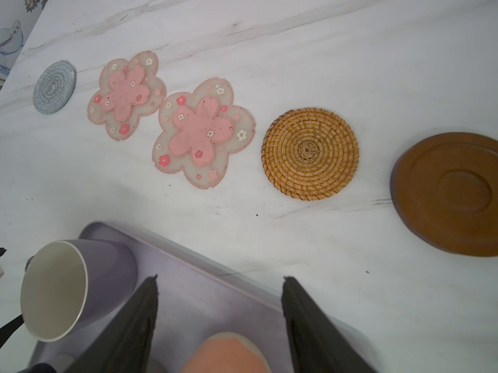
1. how far in front of the tool tip is the brown disc at (x=465, y=185), along the approach
roughly 119 mm
2. In this wrist-cam shot, is the brown disc at (x=465, y=185) right of the fingers? Return a boolean.
true
